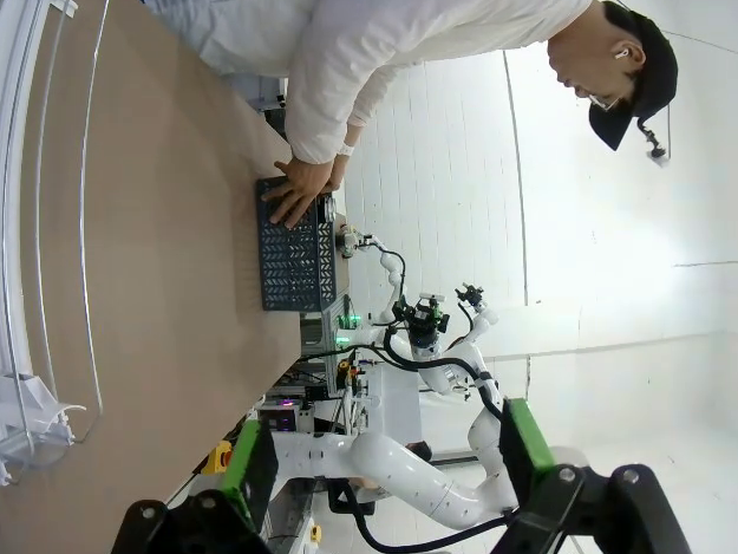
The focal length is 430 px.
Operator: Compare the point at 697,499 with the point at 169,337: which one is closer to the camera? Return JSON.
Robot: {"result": "point at 169,337"}
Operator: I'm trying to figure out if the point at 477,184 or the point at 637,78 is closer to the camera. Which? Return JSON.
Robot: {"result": "point at 637,78"}
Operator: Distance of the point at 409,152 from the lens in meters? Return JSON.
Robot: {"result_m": 4.36}
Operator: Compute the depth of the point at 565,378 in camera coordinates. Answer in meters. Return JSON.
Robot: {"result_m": 4.15}
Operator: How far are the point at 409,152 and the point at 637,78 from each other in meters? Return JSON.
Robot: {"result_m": 3.86}
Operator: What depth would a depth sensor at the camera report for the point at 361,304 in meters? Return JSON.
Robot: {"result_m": 4.20}
